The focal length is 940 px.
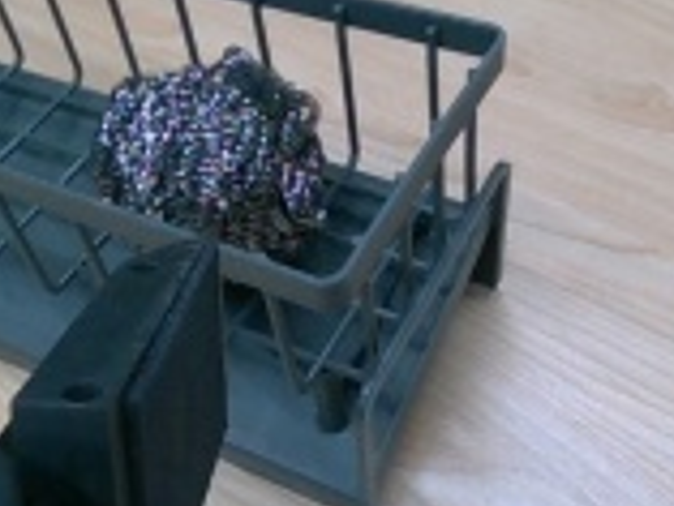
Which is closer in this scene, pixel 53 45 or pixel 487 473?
pixel 487 473

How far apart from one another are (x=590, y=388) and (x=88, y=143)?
0.606 feet

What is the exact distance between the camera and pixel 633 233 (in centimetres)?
31.4

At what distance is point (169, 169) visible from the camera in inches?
9.07

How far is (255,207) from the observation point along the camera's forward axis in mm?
229

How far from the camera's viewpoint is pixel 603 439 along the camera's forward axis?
0.264 metres

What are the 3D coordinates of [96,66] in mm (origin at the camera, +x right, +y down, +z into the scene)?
(-103, -80, 410)

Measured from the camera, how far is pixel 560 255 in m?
0.311

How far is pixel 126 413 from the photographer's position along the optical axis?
74 millimetres

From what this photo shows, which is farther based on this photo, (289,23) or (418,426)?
(289,23)

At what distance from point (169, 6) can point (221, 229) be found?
239 millimetres

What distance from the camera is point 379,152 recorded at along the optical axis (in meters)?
0.356

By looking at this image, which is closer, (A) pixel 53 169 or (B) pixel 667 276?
(B) pixel 667 276

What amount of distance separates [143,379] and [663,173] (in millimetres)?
289

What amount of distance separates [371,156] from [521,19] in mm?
102

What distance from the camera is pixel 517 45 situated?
0.389 meters

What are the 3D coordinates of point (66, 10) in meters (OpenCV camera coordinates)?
(-0.124, -0.112, 0.442)
